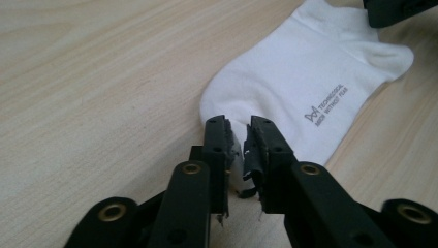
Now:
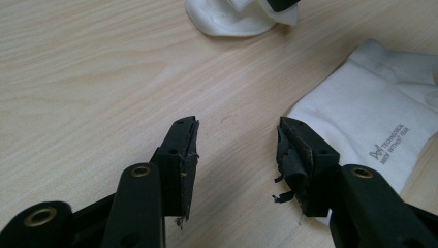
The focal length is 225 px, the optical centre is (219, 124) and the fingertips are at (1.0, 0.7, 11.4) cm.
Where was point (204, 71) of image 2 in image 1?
[122, 32]
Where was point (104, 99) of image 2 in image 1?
out of view
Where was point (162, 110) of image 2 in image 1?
[64, 77]
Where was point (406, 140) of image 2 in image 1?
[344, 100]
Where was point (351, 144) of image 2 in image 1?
[284, 106]
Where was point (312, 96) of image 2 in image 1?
[245, 57]
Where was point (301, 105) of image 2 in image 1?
[231, 67]
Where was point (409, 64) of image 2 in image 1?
[353, 21]
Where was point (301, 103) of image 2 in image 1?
[231, 64]
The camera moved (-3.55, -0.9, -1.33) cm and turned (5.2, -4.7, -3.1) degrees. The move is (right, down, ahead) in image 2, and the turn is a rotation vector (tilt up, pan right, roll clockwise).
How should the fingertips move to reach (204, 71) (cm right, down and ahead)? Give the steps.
In image 1: (122, 32)
Lens distortion: small
Without the rotation = (122, 32) rotated by (-5.2, 4.7, 3.1) degrees = (150, 53)
Disparity in x = 150 - 204 = -54 px
Pixels from centre = 150 - 219 = -69 px
Depth = (focal length * move right - pixels from centre * move ahead) / disparity = (225 * (-3.55) - (-69) * (-1.33)) / (-54) = (-798.75 - 91.77) / (-54) = -890.52 / (-54) = 16.5 cm
Right of the camera = (x - centre x) * depth / focal length = (204 - 219) * 16.5 / 225 = -1.1 cm
Down from the camera = (y - centre y) * depth / focal length = (71 - 124) * 16.5 / 225 = -3.9 cm
Offset = (right, down, depth) - fingertips = (-1.1, -3.9, 16.5) - (1.0, 0.7, 11.4) = (-2.1, -4.6, 5.1) cm
If I closed now, would that point be between the fingertips? no
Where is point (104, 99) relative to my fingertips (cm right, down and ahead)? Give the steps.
In image 1: out of view, so can't triangulate
Estimated depth ≈ 13.8 cm
Right of the camera = (x - centre x) * depth / focal length = (104 - 219) * 13.8 / 225 = -7.1 cm
Down from the camera = (y - centre y) * depth / focal length = (99 - 124) * 13.8 / 225 = -1.5 cm
Offset = (right, down, depth) - fingertips = (-7.1, -1.5, 13.8) - (1.0, 0.7, 11.4) = (-8.1, -2.2, 2.4) cm
If I closed now, would that point be between the fingertips? no
